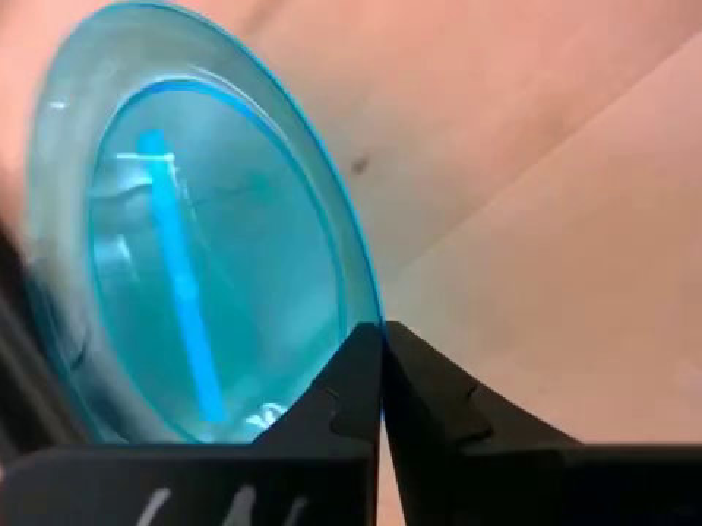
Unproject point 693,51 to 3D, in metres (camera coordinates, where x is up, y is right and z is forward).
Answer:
(0.047, 0.077, 0.109)

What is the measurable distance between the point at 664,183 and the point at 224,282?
0.12m

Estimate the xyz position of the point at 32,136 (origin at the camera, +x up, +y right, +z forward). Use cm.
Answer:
(4.8, -12.0, 17.2)

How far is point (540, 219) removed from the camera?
0.404 feet

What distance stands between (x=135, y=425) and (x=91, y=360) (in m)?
0.03

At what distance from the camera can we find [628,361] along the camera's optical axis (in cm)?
12.1

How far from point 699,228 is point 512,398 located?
61 millimetres

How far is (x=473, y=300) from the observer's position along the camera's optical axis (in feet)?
0.43

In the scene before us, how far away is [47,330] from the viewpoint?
17.3 cm

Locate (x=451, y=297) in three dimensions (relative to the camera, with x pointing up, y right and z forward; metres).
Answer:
(-0.010, 0.028, 0.133)

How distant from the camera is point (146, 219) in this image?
15.8 centimetres

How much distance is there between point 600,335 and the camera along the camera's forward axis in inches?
4.81

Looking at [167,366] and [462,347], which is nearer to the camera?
[462,347]

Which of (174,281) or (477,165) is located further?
(174,281)

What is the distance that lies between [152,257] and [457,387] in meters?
0.12

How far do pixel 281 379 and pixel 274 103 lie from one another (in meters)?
0.09

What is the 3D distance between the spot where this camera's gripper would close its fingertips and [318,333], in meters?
0.04

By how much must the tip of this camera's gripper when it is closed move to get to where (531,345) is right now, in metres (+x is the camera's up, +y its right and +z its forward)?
(-0.002, 0.043, 0.018)

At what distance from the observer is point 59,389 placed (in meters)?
0.17

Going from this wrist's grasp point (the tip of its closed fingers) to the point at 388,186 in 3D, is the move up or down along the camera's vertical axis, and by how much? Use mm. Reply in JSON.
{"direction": "up", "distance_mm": 42}

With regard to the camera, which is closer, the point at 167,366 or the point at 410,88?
the point at 410,88

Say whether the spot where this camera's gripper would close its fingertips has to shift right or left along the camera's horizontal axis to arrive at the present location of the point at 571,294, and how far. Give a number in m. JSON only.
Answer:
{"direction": "right", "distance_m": 0.051}

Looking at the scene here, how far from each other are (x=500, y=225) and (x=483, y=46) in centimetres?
4.6

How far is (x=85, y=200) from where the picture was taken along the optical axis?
165 millimetres

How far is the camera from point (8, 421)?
0.17 metres
